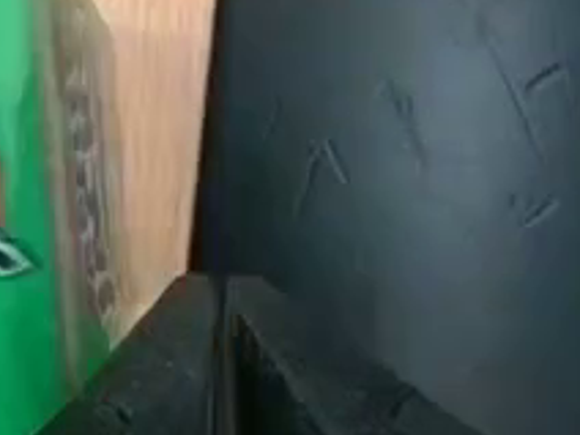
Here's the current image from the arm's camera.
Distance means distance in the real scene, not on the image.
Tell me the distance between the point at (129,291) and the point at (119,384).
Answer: 15.1 centimeters
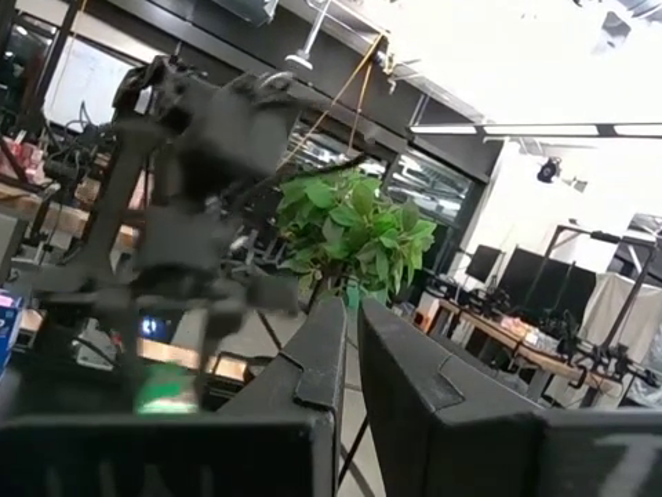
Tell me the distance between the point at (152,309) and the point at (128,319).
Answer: 1.8 centimeters
